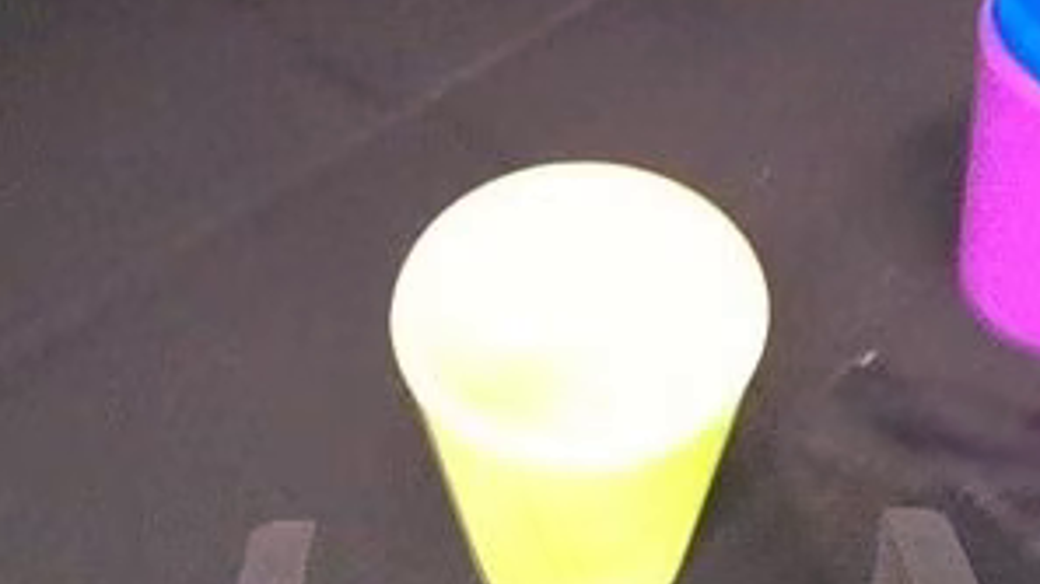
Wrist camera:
Please report the distance between the lens and the yellow-green plastic cup seen at (579, 319).
(A) 27.2 cm (B) 58.5 cm
-> A
How much jaw opening does the yellow-green plastic cup seen at (579, 319) require?
(A) 9.2 cm (B) 5.9 cm
-> B
